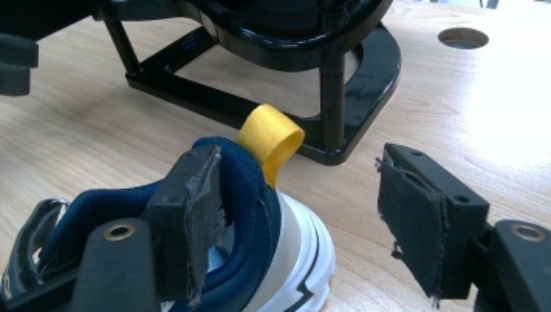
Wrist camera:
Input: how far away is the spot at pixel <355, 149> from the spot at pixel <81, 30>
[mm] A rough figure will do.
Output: 477
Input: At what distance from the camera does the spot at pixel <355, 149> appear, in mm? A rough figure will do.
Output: 268
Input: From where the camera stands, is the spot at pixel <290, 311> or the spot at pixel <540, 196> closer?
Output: spot at pixel <290, 311>
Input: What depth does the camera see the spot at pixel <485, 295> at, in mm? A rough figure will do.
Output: 70
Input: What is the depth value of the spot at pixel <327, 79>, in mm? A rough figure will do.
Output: 212
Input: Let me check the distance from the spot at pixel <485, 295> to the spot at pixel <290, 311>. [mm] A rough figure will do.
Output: 114
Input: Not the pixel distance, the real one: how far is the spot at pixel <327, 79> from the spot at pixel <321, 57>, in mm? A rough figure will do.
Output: 21
